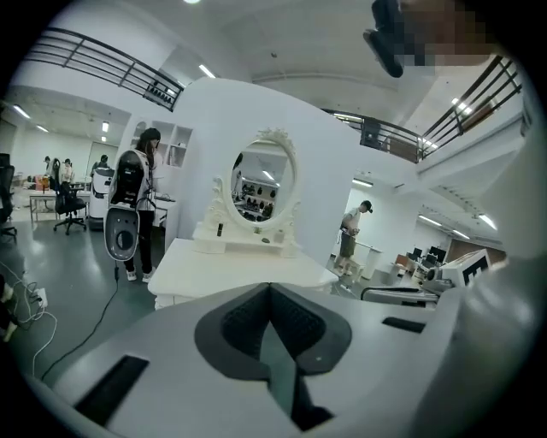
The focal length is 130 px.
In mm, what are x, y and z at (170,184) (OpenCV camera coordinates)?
(-1556, -533, 1658)

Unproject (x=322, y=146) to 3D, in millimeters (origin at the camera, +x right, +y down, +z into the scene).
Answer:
(505, -718, 1137)

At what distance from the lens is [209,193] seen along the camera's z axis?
5.186ft

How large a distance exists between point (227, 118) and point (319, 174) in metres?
1.451

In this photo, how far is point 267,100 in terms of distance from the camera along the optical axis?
1.328m

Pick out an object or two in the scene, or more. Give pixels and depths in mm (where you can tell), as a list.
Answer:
- person (351, 231)
- table (249, 270): 608 mm

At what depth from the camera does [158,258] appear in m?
1.376

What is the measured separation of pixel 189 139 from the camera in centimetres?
152.9

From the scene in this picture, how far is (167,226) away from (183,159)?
38.52 inches

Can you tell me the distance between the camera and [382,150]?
2297 mm

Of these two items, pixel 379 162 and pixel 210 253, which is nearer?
pixel 210 253

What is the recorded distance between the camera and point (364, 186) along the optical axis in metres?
3.198

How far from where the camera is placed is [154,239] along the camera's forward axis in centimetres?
176.2

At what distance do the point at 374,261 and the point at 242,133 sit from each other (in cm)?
362.9

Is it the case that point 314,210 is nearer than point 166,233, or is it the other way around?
point 314,210

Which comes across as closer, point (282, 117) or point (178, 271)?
point (178, 271)

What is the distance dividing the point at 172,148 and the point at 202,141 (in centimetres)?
47.3

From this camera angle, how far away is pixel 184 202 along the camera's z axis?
66.38 inches
